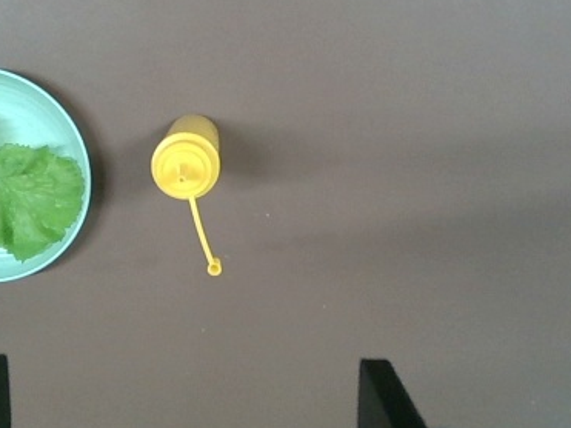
How far back from the lens is the spot at <176, 422>? Measure in mm. Roughly is fine.
=> approximately 624 mm
Looking at this photo, what's the depth of the spot at <94, 313>? Measure in mm. Roughly is fine.
=> approximately 581 mm
From the camera, how far is the spot at <276, 130>? Measure in mm. Roughly is fine.
=> approximately 546 mm
